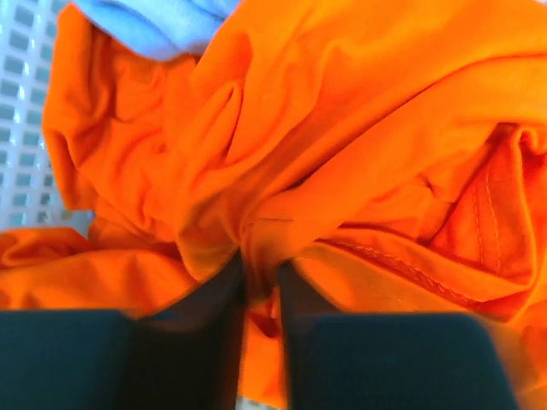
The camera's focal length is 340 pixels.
pixel (423,118) depth: 10 centimeters
pixel (208,25) observed depth: 13 centimeters
Distance (pixel (468,51), pixel (387,88)): 3 centimeters
